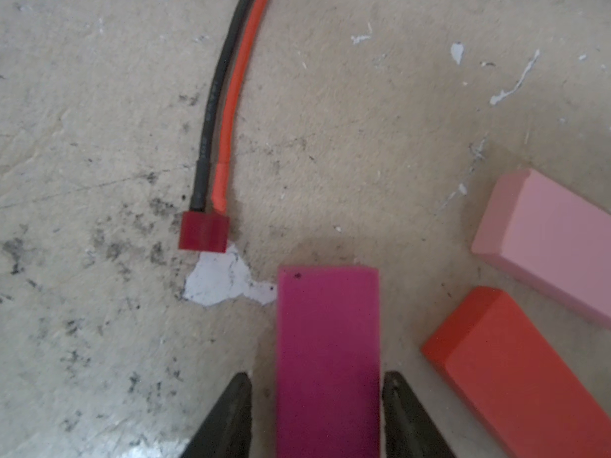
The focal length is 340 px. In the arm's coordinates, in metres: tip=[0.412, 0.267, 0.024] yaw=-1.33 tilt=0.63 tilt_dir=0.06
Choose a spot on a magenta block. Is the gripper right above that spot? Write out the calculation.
Magenta block: pixel (329, 319)
Where the gripper would land: (312, 394)
Error right in the picture: about 0.003 m
Error up in the picture: about 0.021 m
Picture right, in the arm's axes = (cos(yaw), sin(yaw)) = (cos(-1.33), sin(-1.33)) = (0.238, -0.971)
Picture up, in the arm's axes = (-sin(yaw), cos(yaw)) = (0.971, 0.238)
Move = error right * picture right + error up * picture up = 0.003 * (0.238, -0.971) + 0.021 * (0.971, 0.238) = (0.021, 0.002) m
New position = tip + move = (0.412, 0.267) + (0.021, 0.002) = (0.433, 0.269) m
Distance to move = sqrt(0.021^2 + 0.002^2) = 0.021 m
Lined up (within 0.02 m)? 0.021 >= 0.02, so no
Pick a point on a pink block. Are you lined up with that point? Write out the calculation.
Pink block: pixel (573, 253)
Where the gripper would land: (312, 394)
Error right in the picture: about 0.082 m
Error up in the picture: about 0.037 m
Picture right, in the arm's axes = (cos(yaw), sin(yaw)) = (cos(-1.33), sin(-1.33)) = (0.238, -0.971)
Picture up, in the arm's axes = (-sin(yaw), cos(yaw)) = (0.971, 0.238)
Move = error right * picture right + error up * picture up = 0.082 * (0.238, -0.971) + 0.037 * (0.971, 0.238) = (0.055, -0.071) m
New position = tip + move = (0.412, 0.267) + (0.055, -0.071) = (0.467, 0.196) m
Distance to move = sqrt(0.055^2 + (-0.071)^2) = 0.090 m
Lined up (within 0.02 m)? 0.090 >= 0.02, so no
